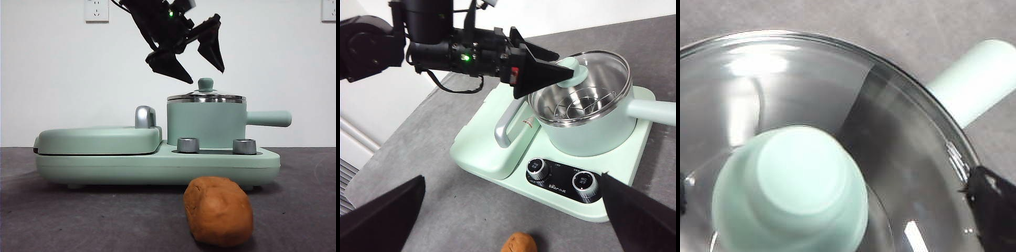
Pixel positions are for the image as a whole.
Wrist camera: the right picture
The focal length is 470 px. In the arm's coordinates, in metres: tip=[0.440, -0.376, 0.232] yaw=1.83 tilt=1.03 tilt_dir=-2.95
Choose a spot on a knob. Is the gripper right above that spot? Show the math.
Knob: pixel (789, 206)
Where the gripper would land: (827, 197)
Offset right in the image: about -0.011 m
Offset up in the image: about -0.002 m
Image right, in the arm's axes = (cos(yaw), sin(yaw)) = (cos(1.83), sin(1.83)) = (-0.256, 0.967)
Image up, in the arm's axes = (-sin(yaw), cos(yaw)) = (-0.967, -0.256)
Move = offset right * image right + offset up * image up = -0.011 * (-0.256, 0.967) + (-0.002) * (-0.967, -0.256) = (0.005, -0.010) m
New position = tip + move = (0.440, -0.376) + (0.005, -0.010) = (0.445, -0.386) m
Distance to move = sqrt(0.005^2 + (-0.010)^2) = 0.011 m
Lined up (within 0.02 m)? 0.011 < 0.02, so yes
